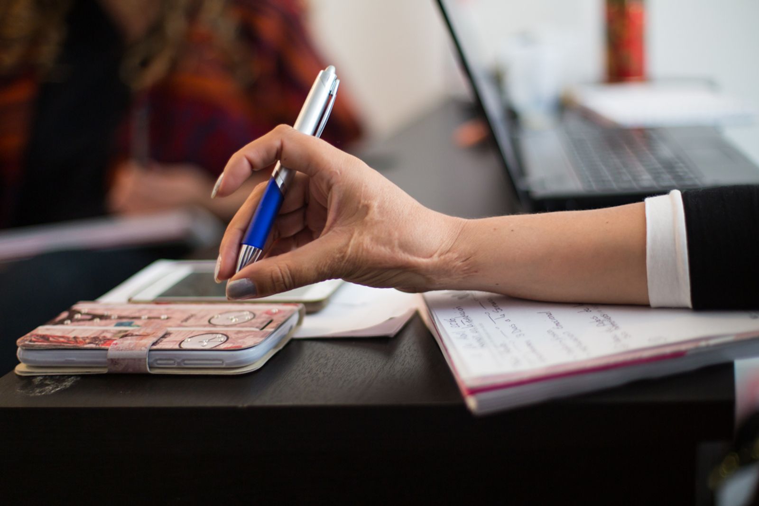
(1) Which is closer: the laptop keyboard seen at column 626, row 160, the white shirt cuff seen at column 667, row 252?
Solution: Should be the white shirt cuff.
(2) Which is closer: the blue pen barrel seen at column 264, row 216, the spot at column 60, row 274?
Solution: Should be the blue pen barrel seen at column 264, row 216.
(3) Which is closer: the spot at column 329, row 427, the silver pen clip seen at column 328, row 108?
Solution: Should be the spot at column 329, row 427.
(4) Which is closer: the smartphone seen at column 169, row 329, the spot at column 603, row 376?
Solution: Should be the spot at column 603, row 376.
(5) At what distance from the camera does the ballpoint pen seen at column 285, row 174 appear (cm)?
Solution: 53.9 cm from the camera.
